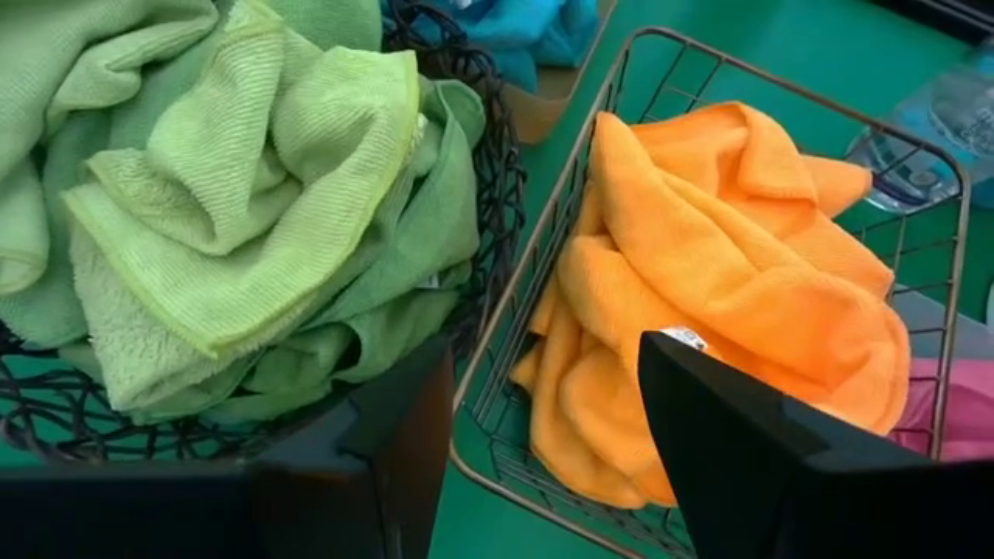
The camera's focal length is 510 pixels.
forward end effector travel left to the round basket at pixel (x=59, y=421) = 10.1 cm
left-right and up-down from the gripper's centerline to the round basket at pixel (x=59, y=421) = 21.7 cm left, 9.1 cm down
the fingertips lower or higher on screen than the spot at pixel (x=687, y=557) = higher
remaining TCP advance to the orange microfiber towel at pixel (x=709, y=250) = 17.3 cm
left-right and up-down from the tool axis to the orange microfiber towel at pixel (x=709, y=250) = 10.9 cm right, 2.8 cm down
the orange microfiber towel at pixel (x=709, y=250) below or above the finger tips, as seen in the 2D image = above
